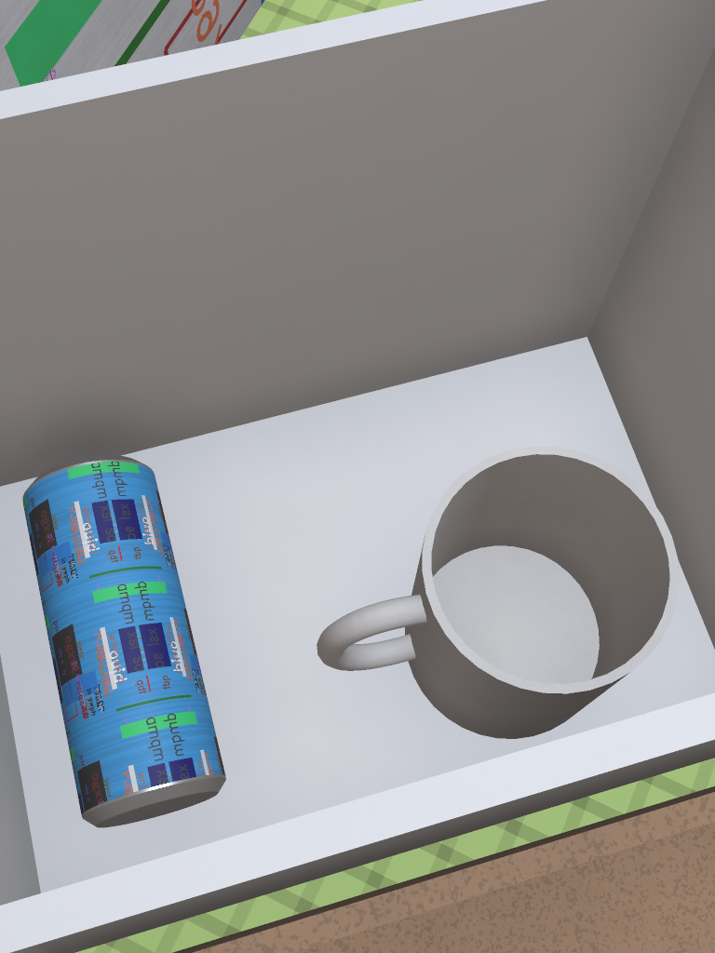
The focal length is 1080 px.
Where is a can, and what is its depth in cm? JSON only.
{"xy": [120, 642], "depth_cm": 38.9}
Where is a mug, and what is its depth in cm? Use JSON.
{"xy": [525, 594], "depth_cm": 44.8}
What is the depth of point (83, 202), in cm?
30.9
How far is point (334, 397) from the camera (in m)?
0.480
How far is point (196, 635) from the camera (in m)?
0.444
